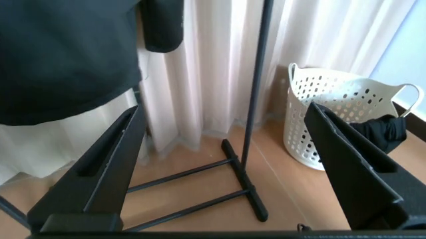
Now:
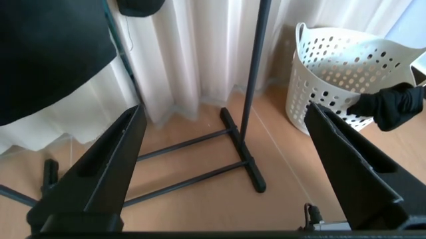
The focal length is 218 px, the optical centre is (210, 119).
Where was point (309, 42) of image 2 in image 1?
[301, 80]
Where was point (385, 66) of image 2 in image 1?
[370, 101]
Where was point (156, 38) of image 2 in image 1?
[166, 73]
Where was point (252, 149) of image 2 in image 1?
[253, 178]
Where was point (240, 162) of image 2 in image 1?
[241, 190]
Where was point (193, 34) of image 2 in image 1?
[198, 71]
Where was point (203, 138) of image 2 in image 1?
[205, 167]
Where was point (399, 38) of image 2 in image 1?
[380, 78]
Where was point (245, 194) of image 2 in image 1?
[247, 222]
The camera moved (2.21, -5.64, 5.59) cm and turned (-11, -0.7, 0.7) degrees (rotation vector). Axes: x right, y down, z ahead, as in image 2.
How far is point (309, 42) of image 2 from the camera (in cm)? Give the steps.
Same point in image 1: (301, 80)
Lens distortion: small
Corrected for the turn = (301, 80) rotated by (11, 0.7, -0.7) degrees = (309, 33)
Disparity in y = 33 - 42 = -9 px, too small to triangulate
Depth by eye: about 92.7 cm
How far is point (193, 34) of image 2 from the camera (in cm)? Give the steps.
Same point in image 1: (198, 71)
Lens distortion: small
Corrected for the turn = (198, 71) rotated by (11, 0.7, -0.7) degrees = (199, 25)
Disparity in y = 25 - 34 = -9 px, too small to triangulate
Depth by eye: about 81.2 cm
